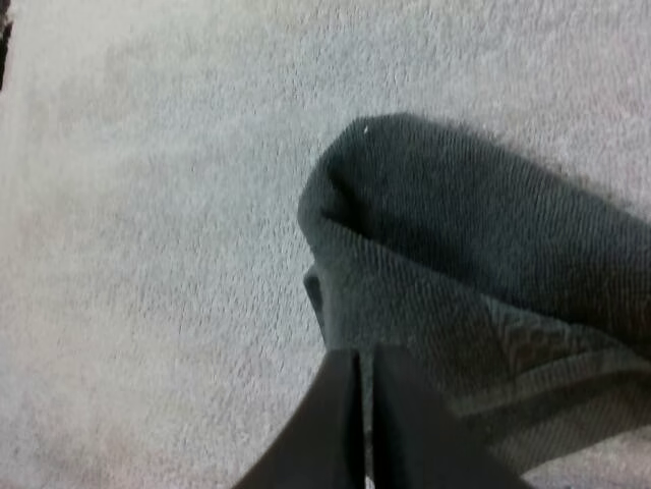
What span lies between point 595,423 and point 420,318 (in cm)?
7.5

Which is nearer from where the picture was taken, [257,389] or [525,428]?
[525,428]

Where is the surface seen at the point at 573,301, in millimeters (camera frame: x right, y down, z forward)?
(94, 18, 243)

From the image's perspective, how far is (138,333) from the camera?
0.396m

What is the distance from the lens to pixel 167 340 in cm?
37.9

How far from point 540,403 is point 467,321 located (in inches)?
1.60

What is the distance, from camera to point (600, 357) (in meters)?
0.227

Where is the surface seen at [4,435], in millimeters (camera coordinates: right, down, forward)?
(-246, 136, 468)

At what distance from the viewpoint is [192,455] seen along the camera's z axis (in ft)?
1.156

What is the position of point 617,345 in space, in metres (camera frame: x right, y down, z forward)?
(0.104, 0.034, 0.228)

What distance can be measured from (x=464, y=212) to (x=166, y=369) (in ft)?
0.683

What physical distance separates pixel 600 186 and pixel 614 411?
3.31 inches

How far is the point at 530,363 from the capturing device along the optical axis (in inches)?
9.29

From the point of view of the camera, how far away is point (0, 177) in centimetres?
55.5

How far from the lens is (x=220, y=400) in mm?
346

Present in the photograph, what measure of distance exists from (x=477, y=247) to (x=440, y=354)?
0.051 metres

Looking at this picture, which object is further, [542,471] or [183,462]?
[183,462]

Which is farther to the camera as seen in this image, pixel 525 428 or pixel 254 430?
pixel 254 430

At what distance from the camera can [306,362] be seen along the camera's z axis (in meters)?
0.314

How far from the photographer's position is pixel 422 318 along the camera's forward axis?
25.7 cm

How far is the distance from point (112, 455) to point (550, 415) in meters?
0.278
